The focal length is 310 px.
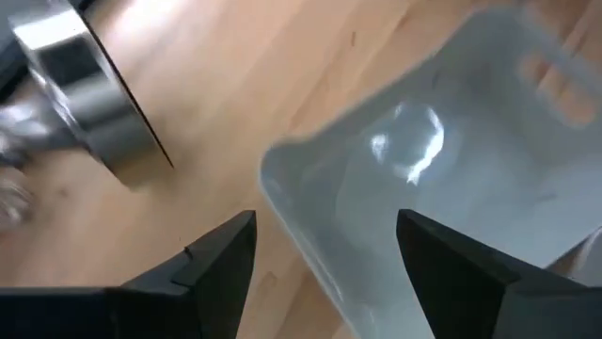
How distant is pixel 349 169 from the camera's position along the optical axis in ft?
0.885

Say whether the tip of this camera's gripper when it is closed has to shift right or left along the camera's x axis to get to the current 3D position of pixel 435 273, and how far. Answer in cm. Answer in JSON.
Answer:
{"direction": "right", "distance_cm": 2.6}

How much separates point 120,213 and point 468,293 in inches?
11.29

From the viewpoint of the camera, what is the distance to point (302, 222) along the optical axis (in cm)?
26.2

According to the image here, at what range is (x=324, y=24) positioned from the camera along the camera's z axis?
306mm

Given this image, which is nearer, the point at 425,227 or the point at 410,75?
the point at 425,227

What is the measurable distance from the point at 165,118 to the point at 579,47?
0.394 meters

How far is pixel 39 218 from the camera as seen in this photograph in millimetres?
274

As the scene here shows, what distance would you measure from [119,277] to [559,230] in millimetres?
370

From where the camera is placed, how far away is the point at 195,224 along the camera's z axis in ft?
0.874

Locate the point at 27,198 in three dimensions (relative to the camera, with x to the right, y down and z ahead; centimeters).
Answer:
(-25.3, 2.4, 27.7)

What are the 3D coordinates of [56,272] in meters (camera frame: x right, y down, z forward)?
(-0.214, 0.088, 0.262)

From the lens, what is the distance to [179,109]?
294mm

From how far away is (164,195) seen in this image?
0.274 meters

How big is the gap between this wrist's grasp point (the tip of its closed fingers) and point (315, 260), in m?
0.154

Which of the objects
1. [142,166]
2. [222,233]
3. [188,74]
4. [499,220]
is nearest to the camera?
[222,233]

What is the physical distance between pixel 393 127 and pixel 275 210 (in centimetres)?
13.0

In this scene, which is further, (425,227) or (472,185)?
(472,185)

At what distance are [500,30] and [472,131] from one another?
10.9 cm

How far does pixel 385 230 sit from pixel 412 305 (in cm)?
6.2

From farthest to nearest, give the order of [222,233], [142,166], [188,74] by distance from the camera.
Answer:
[188,74]
[142,166]
[222,233]

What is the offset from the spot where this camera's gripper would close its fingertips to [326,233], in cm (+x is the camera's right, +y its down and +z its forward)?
(1.0, 3.3, 14.9)

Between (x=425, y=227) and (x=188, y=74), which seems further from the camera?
(x=188, y=74)

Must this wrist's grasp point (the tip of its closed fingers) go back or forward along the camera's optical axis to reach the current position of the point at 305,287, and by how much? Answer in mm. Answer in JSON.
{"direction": "forward", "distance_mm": 140}

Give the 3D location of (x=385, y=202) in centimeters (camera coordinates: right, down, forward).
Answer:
(7.0, 2.6, 26.1)

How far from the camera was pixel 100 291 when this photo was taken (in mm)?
34

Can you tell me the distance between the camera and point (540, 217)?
0.820 ft
